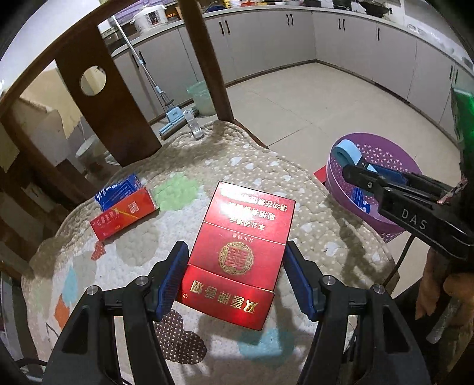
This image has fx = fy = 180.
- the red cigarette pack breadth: 5 cm
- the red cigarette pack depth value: 11 cm
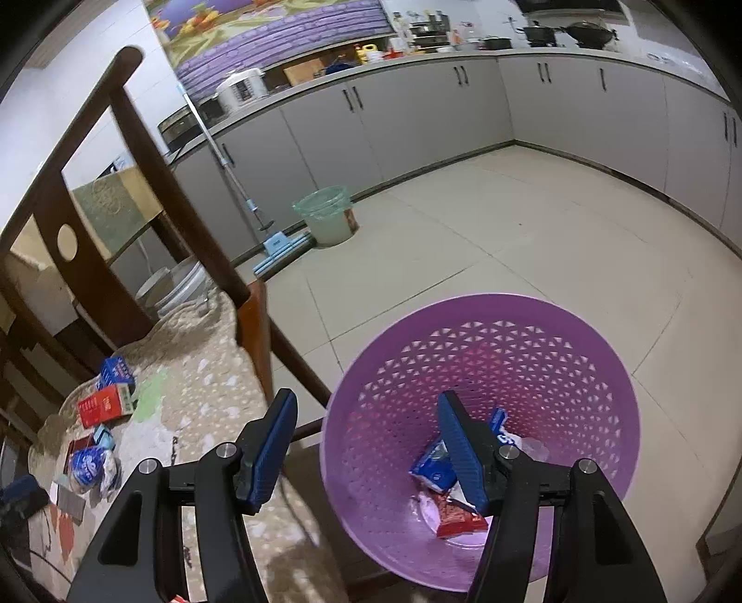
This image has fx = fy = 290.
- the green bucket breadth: 22 cm
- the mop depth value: 126 cm
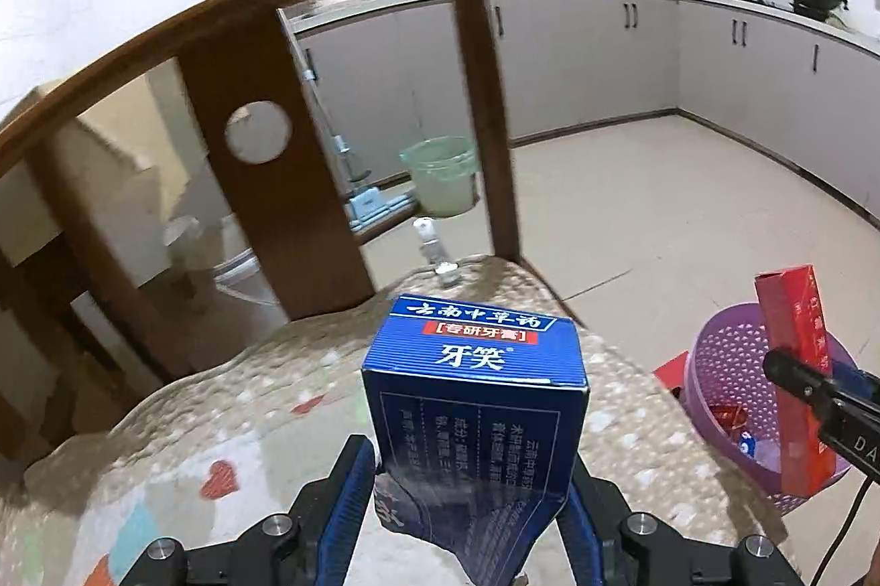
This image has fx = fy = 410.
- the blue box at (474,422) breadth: 5 cm
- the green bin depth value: 124 cm
